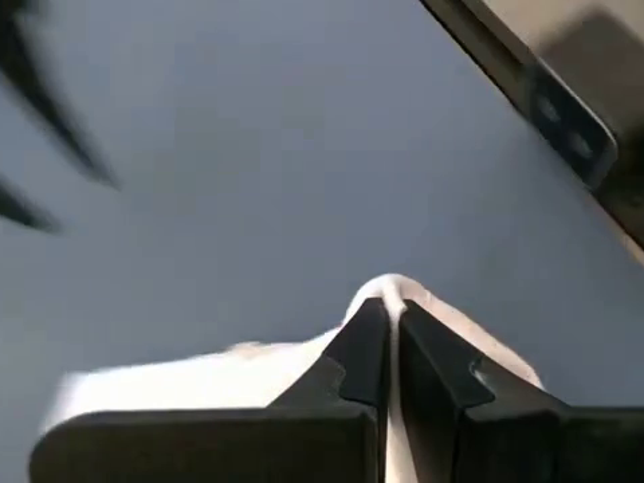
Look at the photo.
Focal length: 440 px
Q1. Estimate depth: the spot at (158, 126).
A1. 28.9 cm

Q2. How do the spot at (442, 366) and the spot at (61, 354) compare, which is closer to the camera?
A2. the spot at (442, 366)

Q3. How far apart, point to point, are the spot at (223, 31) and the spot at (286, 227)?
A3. 14.8 cm

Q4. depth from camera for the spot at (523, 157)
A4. 18.2 cm

